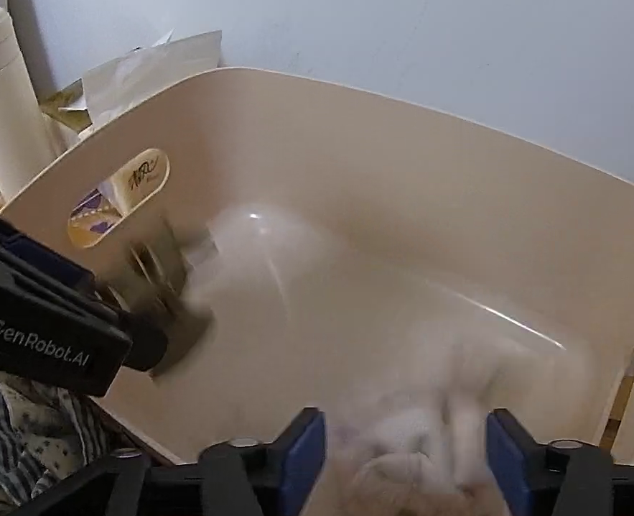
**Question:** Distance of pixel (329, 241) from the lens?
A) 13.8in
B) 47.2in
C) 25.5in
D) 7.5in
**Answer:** A) 13.8in

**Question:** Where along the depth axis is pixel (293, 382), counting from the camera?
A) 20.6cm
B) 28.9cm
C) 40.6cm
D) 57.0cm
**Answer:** B) 28.9cm

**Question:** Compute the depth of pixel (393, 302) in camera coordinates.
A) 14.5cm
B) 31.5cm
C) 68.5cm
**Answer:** B) 31.5cm

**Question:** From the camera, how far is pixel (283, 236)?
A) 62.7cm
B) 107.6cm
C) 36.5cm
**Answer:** C) 36.5cm

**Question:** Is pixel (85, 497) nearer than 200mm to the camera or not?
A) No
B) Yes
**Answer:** B) Yes

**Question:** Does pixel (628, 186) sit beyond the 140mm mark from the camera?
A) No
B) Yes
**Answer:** B) Yes

